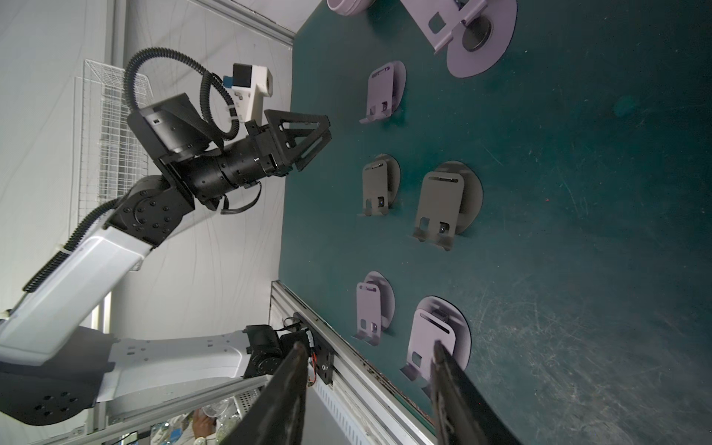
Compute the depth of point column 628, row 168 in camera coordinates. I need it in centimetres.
About 19.3 cm
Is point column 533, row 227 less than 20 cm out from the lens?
No
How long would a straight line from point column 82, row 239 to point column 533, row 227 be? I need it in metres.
About 0.483 m
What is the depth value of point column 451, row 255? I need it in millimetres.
About 311 mm
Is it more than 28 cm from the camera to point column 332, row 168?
Yes
